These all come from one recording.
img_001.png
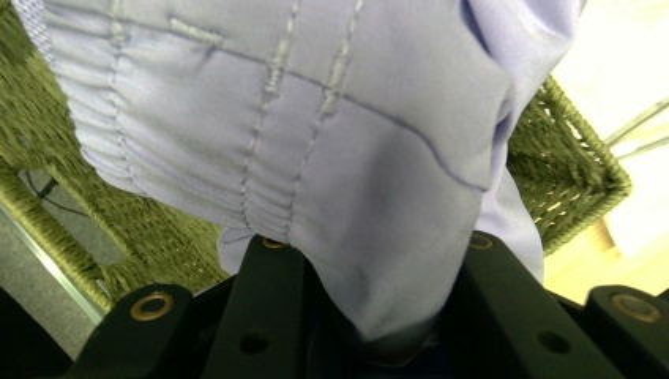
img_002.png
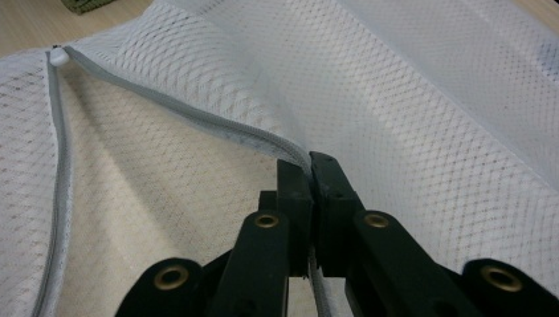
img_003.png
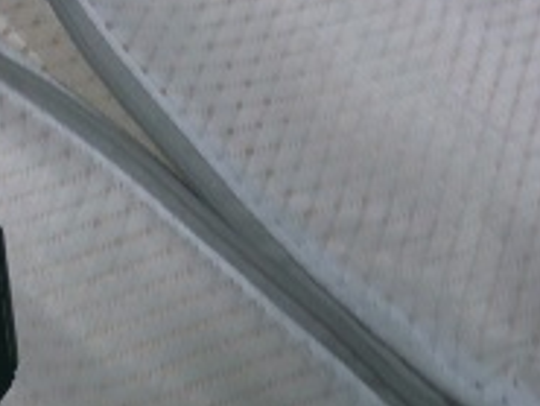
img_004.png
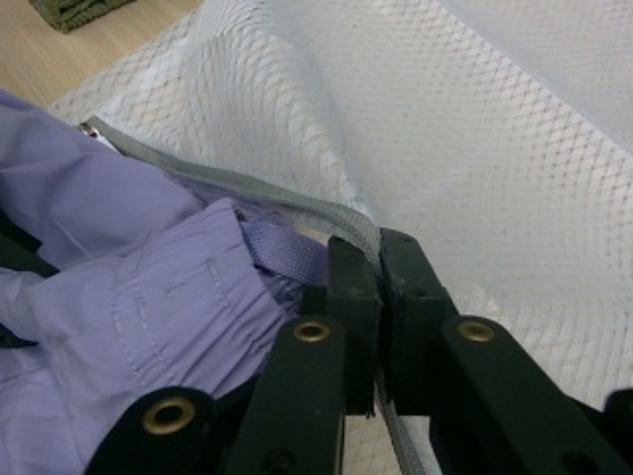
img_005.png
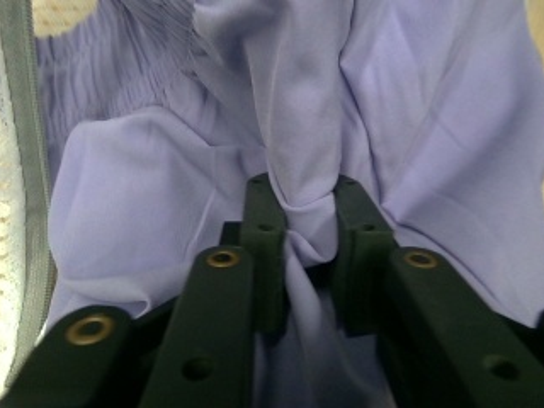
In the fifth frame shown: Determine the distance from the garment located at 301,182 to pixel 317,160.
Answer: 0.6 cm
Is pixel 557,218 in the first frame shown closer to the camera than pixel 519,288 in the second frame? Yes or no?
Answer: no
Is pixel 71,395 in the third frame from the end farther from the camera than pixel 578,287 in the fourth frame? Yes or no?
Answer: no
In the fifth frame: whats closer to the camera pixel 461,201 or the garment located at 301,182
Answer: the garment located at 301,182
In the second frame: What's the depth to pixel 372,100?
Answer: 23.7 cm
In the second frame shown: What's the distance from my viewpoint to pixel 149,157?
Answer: 18.5 cm
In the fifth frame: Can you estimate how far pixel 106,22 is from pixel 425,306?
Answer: 12.6 cm
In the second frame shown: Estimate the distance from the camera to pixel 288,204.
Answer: 8.0 cm
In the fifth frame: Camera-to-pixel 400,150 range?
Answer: 10.1 cm
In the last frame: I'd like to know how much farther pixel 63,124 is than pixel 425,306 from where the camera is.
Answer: 6.1 cm
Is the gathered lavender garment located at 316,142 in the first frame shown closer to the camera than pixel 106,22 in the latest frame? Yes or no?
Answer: yes
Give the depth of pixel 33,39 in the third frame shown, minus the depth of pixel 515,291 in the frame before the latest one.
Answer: -2.6 cm
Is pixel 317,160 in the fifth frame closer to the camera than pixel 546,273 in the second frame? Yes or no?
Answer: yes
